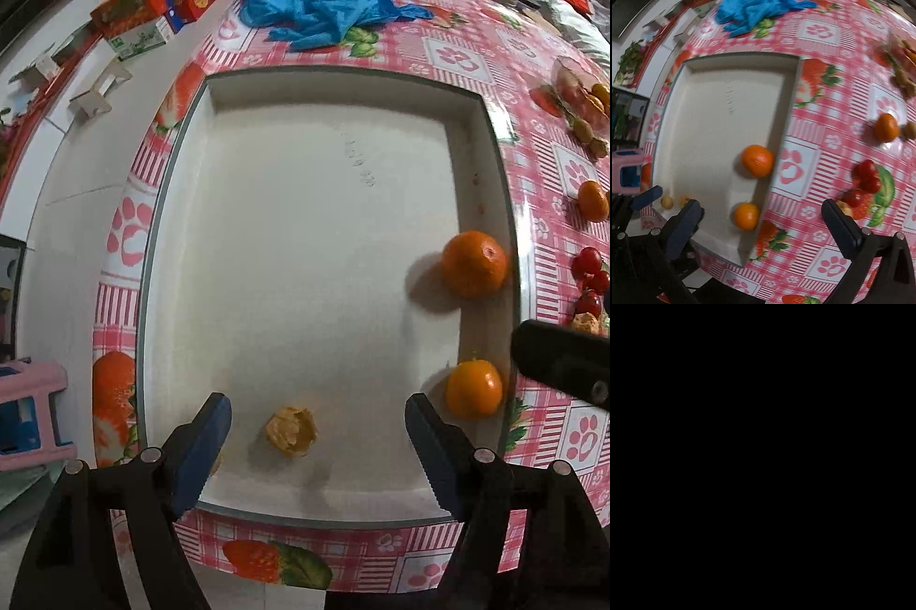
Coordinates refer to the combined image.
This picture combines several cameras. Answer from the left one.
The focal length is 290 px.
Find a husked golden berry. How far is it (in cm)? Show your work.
Position in the image: (291, 432)
Opposite edges: (273, 414), (311, 445)
Size in the image = sqrt((311 - 273)^2 + (445 - 414)^2) = 49 px
Physical size: about 2.6 cm
Depth = focal length * physical size / size in the image = 290 * 2.6 / 49 = 15.4 cm
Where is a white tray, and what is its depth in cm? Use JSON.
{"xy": [343, 79], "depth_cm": 15.4}
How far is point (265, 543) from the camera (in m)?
0.161
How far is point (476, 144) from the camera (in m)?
0.163
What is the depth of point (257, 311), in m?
0.168
